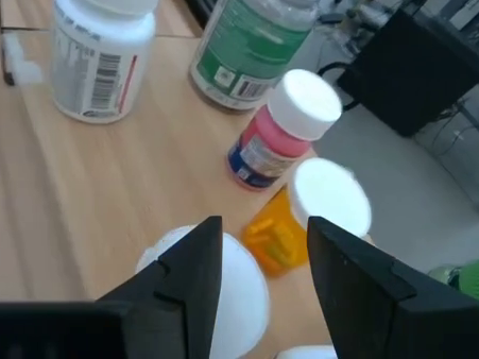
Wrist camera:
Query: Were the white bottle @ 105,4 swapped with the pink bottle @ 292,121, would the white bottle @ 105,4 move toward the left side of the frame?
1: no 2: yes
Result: 1
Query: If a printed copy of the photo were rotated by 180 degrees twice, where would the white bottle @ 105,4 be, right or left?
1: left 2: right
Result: 1
